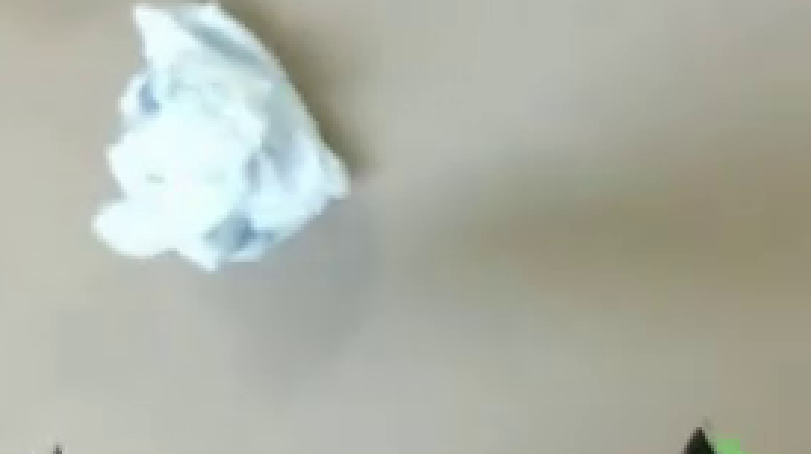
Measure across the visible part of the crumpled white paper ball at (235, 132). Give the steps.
Physical span ≈ 5.0 cm
Opposite edges: (208, 269), (254, 38)
Span in pixels = √((254 - 208)² + (269 - 38)²) = 236 px
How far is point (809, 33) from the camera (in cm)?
20.2
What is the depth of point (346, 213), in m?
0.24
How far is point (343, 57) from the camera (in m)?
0.24
